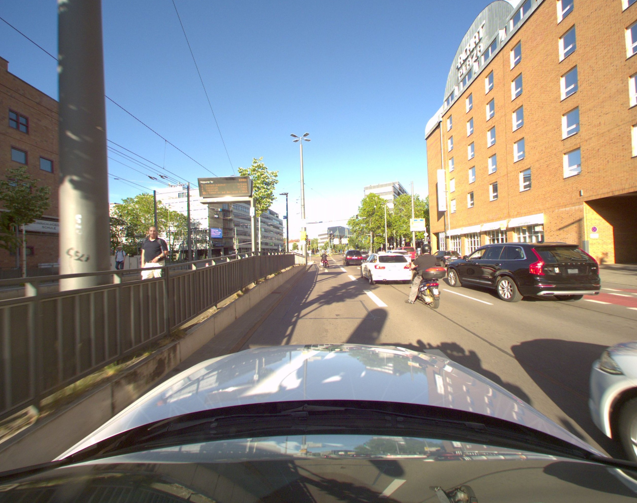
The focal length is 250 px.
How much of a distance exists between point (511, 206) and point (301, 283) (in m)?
22.1

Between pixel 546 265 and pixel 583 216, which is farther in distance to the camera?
pixel 583 216

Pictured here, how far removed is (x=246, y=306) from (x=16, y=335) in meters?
4.37

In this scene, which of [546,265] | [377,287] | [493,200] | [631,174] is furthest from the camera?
[493,200]

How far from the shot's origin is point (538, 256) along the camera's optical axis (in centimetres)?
645

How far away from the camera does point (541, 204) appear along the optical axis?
1943cm

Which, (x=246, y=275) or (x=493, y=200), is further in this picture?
(x=493, y=200)

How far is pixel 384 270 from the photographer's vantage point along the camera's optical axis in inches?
415

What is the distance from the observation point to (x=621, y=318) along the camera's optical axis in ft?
17.3

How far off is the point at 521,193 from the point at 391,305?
22.2m

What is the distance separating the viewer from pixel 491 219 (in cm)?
2527

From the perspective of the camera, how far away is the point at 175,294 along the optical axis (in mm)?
3388

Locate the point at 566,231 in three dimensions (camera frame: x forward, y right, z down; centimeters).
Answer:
(1741, 1777, -143)

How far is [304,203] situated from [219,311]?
23.8 metres

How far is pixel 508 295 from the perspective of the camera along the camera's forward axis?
24.5 ft

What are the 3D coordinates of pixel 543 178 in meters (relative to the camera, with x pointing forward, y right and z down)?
(19.11, 17.68, -5.62)

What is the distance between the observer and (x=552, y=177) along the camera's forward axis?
18.4 meters

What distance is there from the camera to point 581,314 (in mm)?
5656

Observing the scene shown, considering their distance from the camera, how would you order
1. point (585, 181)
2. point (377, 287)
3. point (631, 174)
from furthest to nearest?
point (585, 181) > point (631, 174) > point (377, 287)

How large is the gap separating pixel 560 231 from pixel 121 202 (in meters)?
92.7

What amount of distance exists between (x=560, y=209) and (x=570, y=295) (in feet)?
51.9

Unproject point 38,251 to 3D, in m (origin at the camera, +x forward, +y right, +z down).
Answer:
(26.73, -30.12, 0.00)
